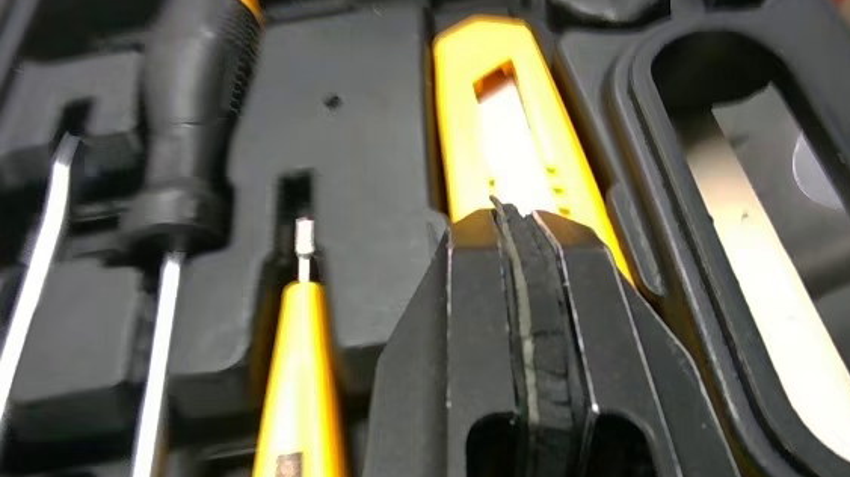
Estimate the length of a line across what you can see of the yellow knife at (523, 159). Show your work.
Actual span ≈ 2.9 cm
Edge pixels: (447, 190), (579, 137)
Span in pixels = √((579 - 447)² + (190 - 137)²) = 142 px
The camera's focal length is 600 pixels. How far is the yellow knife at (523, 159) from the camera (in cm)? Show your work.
Distance = focal length · actual span / span in pixels = 600 · 2.9 / 142 = 12.3 cm
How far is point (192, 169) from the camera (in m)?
0.119
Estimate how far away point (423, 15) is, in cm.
14.3
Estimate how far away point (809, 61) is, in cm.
11.6
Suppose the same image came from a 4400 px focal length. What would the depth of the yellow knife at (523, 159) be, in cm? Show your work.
Distance = focal length · actual span / span in pixels = 4400 · 2.9 / 142 = 89.9 cm
